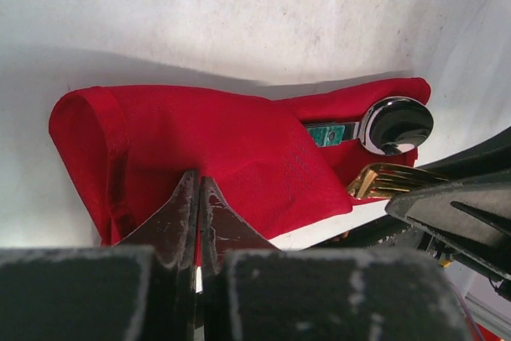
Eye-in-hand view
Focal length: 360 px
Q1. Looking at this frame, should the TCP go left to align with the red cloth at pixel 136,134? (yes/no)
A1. yes

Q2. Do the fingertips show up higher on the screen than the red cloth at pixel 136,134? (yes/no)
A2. no

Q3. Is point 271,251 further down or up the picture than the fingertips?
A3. down

